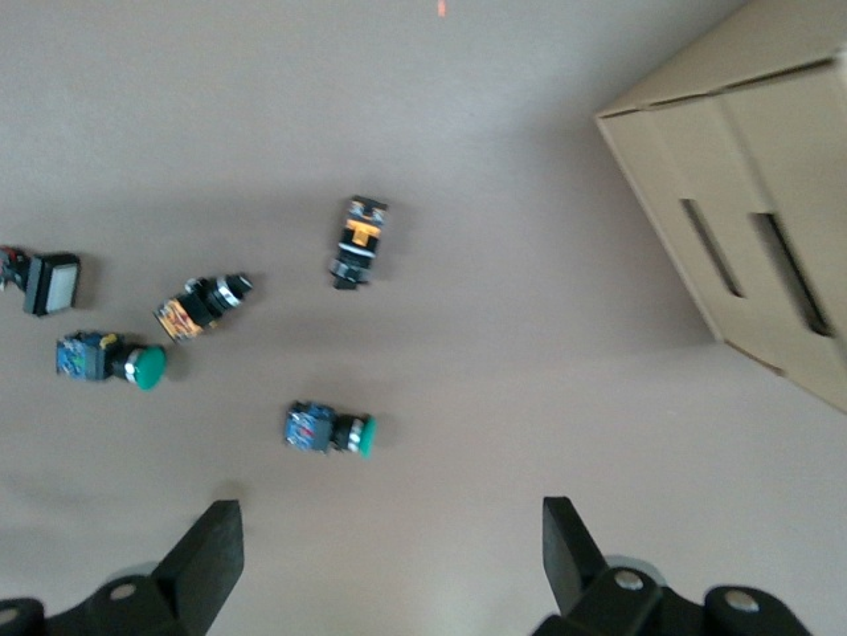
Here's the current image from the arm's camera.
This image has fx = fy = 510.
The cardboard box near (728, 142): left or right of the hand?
right
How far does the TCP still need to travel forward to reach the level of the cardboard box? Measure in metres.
0.119 m
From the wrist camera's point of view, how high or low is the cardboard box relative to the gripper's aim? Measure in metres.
up by 0.140 m
